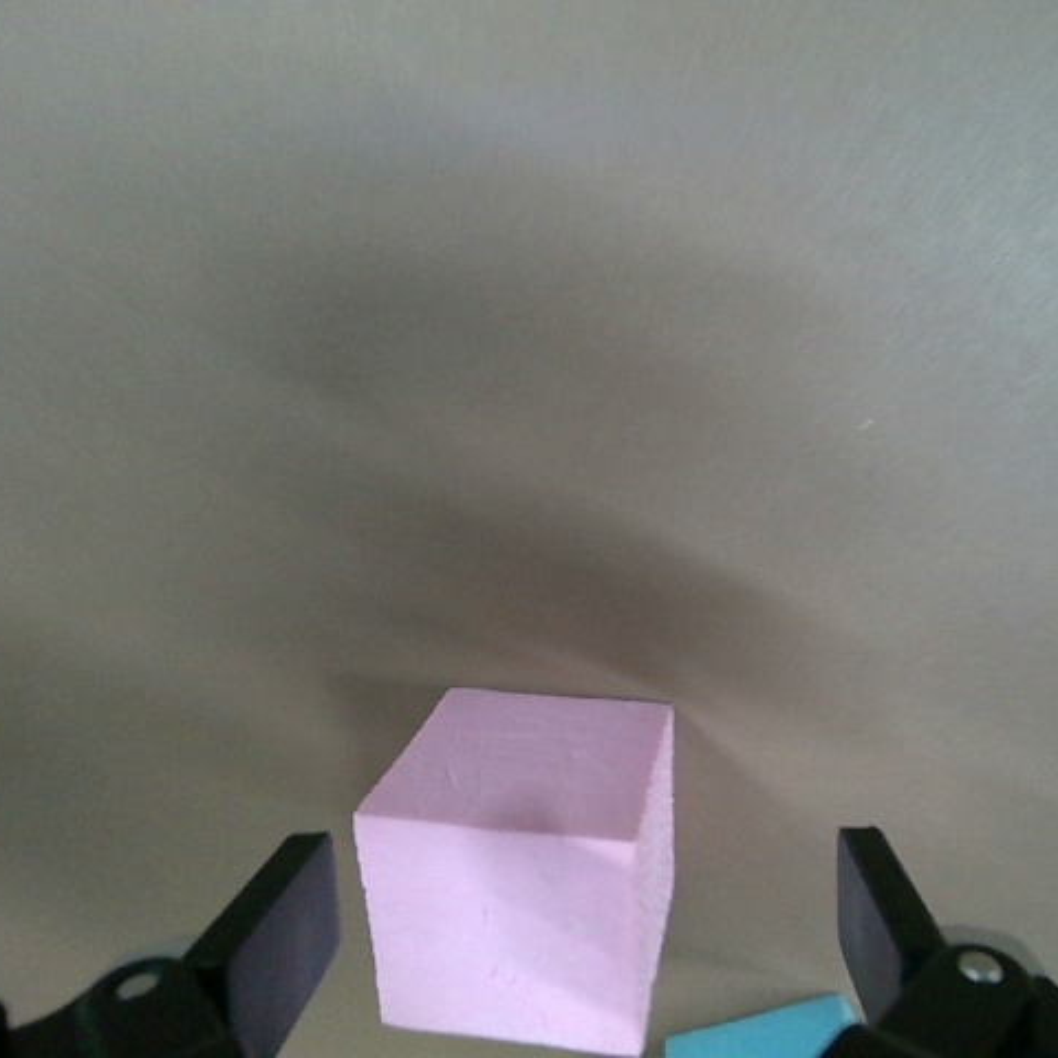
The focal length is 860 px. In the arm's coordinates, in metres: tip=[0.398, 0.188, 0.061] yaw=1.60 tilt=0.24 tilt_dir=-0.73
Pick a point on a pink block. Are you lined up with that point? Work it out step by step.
Pink block: pixel (514, 843)
Going straight down, the gripper lands at: (598, 814)
Gap right in the image ≈ -0.016 m
Gap up in the image ≈ -0.003 m
Image right, in the arm's axes = (cos(yaw), sin(yaw)) = (cos(1.60), sin(1.60)) = (-0.029, 1.000)
Image up, in the arm's axes = (-sin(yaw), cos(yaw)) = (-1.000, -0.029)
Move = gap right × image right + gap up × image up = -0.016 × (-0.029, 1.000) + (-0.003) × (-1.000, -0.029) = (0.003, -0.016) m
Target = tip + move = (0.398, 0.188) + (0.003, -0.016) = (0.401, 0.172) m
Distance to move = √(0.003² + (-0.016)²) = 0.016 m
Lined up (within 0.02 m)? 0.016 < 0.02, so yes
